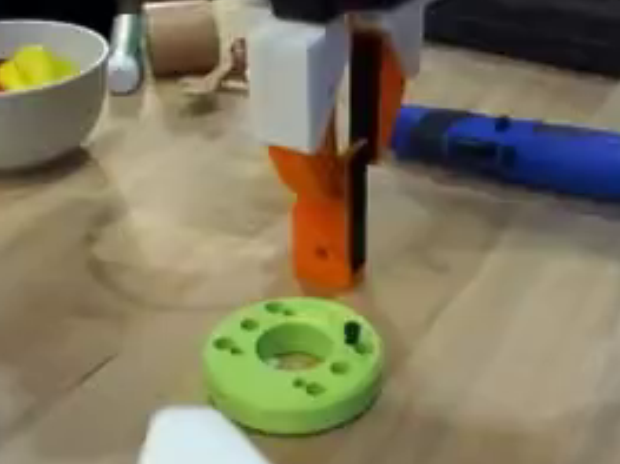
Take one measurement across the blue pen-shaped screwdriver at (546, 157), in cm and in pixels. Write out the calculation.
Actual size ≈ 4.4 cm
Opposite edges: (541, 190), (552, 125)
Size in pixels = sqrt((552 - 541)^2 + (190 - 125)^2) = 66 px
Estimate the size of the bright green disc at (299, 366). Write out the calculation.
Actual size ≈ 8.4 cm
Opposite edges: (203, 366), (380, 366)
Size in pixels = 380 - 203 = 177 px
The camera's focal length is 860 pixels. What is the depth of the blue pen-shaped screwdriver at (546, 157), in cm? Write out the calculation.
Depth = focal length * actual size / size in pixels = 860 * 4.4 / 66 = 57.3 cm
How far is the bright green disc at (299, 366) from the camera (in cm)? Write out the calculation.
Depth = focal length * actual size / size in pixels = 860 * 8.4 / 177 = 40.8 cm
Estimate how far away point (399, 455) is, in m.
0.393
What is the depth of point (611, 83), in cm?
77.0
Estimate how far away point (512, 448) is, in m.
0.397
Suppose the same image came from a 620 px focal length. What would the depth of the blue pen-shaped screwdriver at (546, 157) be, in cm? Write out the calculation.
Depth = focal length * actual size / size in pixels = 620 * 4.4 / 66 = 41.3 cm
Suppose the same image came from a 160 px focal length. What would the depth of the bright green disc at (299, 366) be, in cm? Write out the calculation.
Depth = focal length * actual size / size in pixels = 160 * 8.4 / 177 = 7.6 cm
